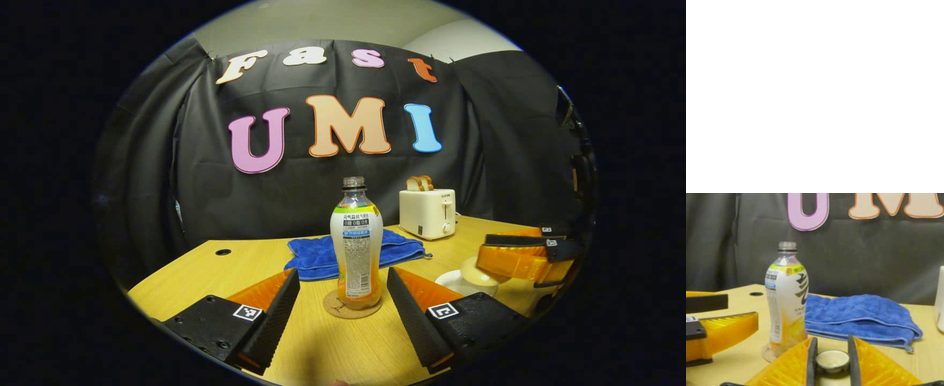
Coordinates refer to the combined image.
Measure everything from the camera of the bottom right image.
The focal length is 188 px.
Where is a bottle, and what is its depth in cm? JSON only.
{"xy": [786, 301], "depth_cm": 25.1}
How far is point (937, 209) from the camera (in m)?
0.615
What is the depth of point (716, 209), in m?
0.875
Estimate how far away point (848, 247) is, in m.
0.800
